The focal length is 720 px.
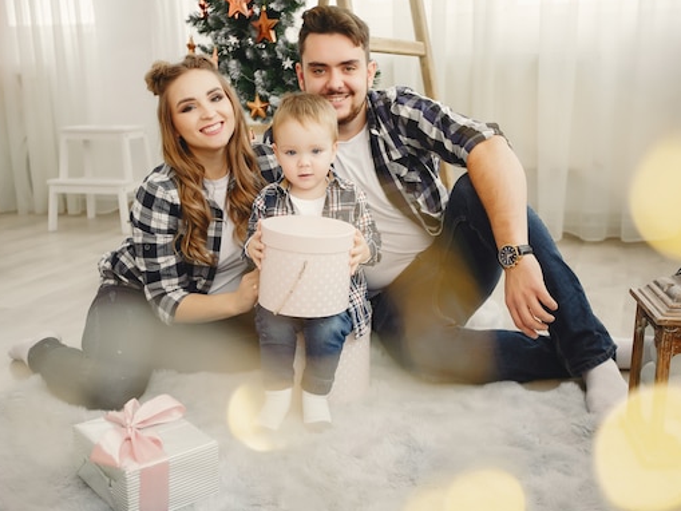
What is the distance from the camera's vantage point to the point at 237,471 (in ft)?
3.86

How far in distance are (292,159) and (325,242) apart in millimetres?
230

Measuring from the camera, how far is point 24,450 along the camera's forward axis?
1.27 metres

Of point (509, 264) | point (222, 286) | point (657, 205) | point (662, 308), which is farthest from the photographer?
point (657, 205)

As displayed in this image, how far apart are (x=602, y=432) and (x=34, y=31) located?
337 cm

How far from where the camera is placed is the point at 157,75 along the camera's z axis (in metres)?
1.48

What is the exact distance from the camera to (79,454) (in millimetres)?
1192

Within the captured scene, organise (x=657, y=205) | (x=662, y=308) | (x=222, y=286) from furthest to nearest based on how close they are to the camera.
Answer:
(x=657, y=205)
(x=222, y=286)
(x=662, y=308)

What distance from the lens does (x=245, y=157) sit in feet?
5.07

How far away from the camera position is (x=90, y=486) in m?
1.15

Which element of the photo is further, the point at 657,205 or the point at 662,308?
the point at 657,205

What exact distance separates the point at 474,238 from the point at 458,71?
1641mm

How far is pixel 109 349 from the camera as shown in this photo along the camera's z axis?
1.49 m

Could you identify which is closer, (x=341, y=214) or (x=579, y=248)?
(x=341, y=214)

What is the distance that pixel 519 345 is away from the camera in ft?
4.86

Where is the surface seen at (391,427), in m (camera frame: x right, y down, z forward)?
(0.09, 0.31, 1.30)

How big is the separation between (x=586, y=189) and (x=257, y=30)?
1412 mm

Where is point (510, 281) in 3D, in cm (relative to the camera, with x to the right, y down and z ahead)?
(31, 5, 132)

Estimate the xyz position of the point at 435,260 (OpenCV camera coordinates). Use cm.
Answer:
(21, 1, 157)

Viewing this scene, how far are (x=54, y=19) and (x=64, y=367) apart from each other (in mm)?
2585

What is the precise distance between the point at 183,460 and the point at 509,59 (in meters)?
2.30

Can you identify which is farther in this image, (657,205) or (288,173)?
(657,205)

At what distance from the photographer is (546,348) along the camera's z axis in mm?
1475
